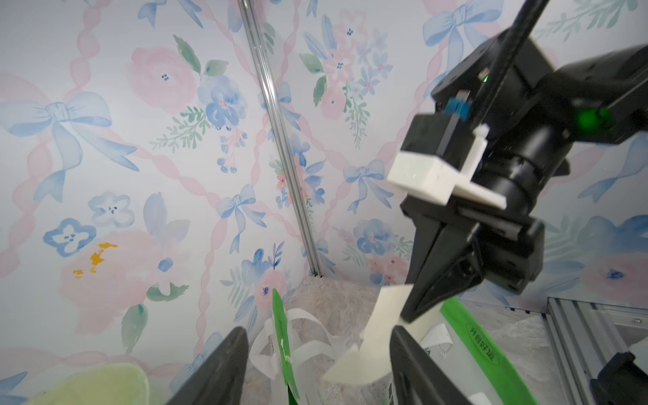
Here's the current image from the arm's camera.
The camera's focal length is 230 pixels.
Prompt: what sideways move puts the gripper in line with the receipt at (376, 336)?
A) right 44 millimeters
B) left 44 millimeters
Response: A)

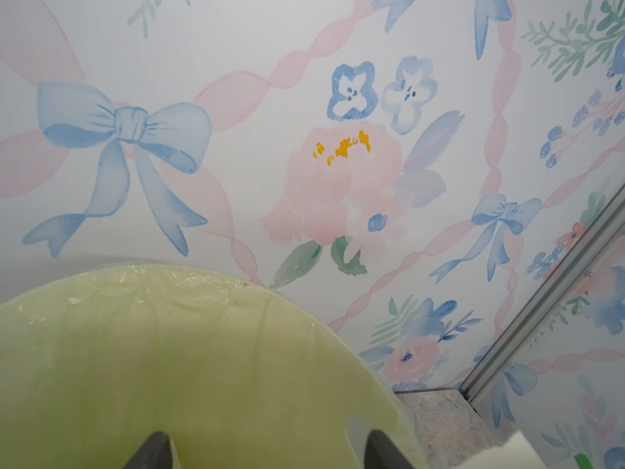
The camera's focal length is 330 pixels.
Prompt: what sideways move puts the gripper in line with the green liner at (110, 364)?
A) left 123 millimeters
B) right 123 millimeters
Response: A)

